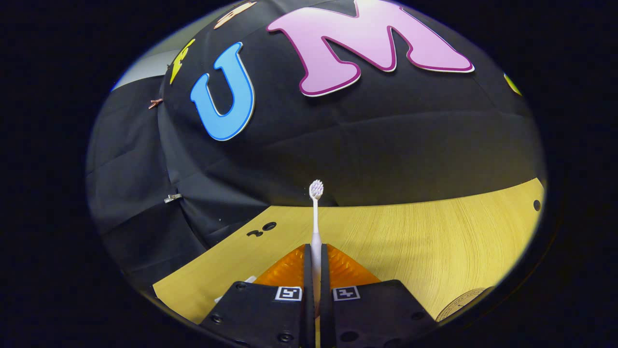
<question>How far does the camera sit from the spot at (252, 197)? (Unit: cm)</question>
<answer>56.7 cm, roughly.</answer>
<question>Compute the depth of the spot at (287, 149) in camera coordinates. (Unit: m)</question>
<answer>The spot at (287, 149) sits about 0.371 m away.</answer>
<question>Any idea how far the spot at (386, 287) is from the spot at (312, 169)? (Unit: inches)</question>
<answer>My estimate is 13.4 in.</answer>
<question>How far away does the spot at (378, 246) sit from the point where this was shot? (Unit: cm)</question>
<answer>The camera is 24.6 cm from the spot at (378, 246).</answer>
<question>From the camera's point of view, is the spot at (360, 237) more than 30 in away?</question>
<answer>nope</answer>
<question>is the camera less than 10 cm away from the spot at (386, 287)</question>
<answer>yep</answer>
